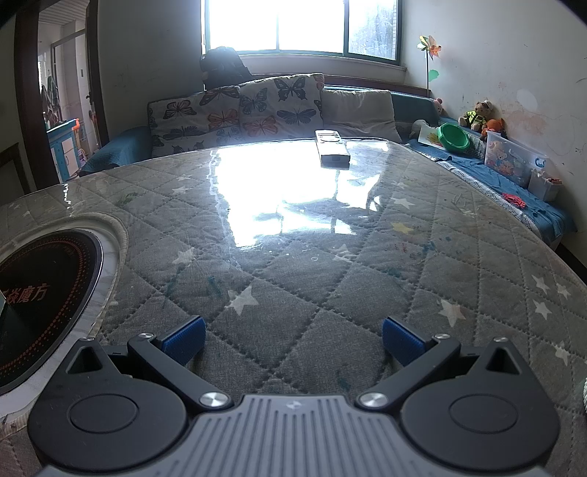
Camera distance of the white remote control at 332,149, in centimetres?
40 cm
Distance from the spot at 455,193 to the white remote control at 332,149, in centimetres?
20 cm
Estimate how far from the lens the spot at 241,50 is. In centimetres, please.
200 cm
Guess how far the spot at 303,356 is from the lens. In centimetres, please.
14 cm
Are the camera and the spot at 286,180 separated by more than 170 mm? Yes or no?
yes
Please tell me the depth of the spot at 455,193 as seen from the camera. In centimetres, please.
32 cm
